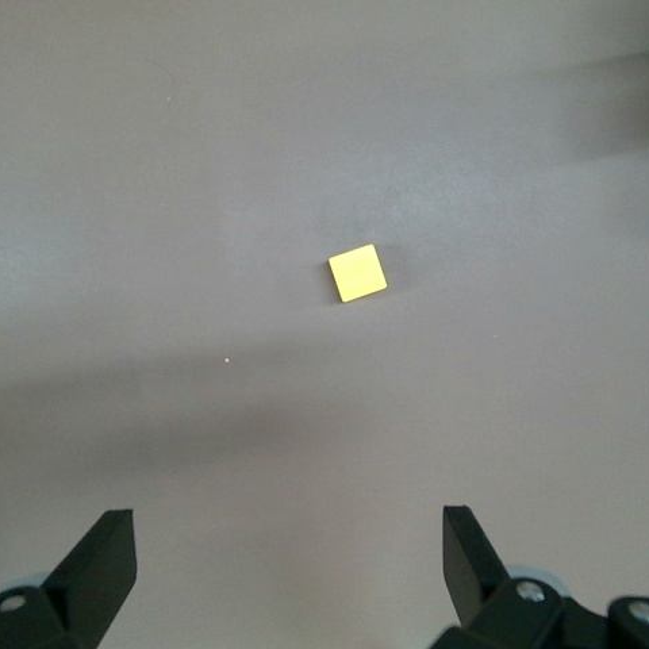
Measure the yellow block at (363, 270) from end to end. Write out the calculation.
True size ≈ 4.9 cm
Endpoints: (336, 280), (381, 265)
Apparent size = sqrt((381 - 336)^2 + (280 - 265)^2) = 47 px
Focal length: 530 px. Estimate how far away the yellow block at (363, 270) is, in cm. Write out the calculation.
Depth = focal length * true size / apparent size = 530 * 4.9 / 47 = 55.3 cm
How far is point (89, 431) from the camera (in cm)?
62.6
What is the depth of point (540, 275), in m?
0.589
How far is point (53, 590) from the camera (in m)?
0.112
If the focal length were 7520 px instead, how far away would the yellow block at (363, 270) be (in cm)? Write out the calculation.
Depth = focal length * true size / apparent size = 7520 * 4.9 / 47 = 784.0 cm
